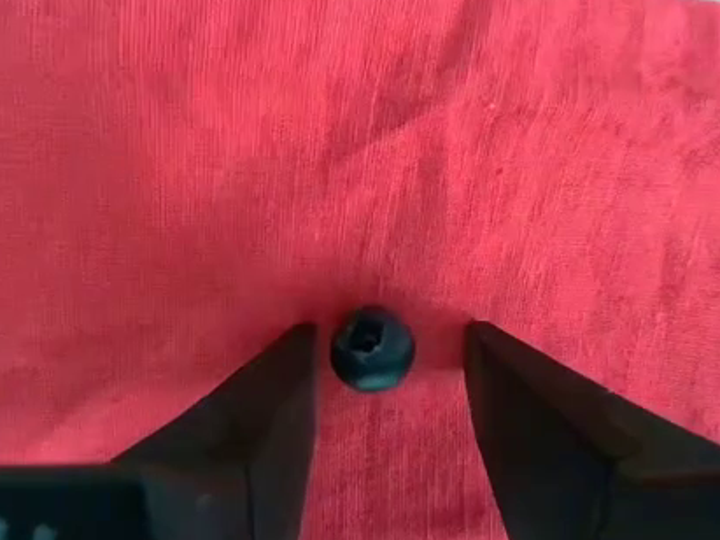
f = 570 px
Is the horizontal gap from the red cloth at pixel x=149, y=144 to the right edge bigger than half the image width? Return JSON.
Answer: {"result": "yes"}
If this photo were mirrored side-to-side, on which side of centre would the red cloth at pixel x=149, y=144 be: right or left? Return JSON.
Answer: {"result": "right"}
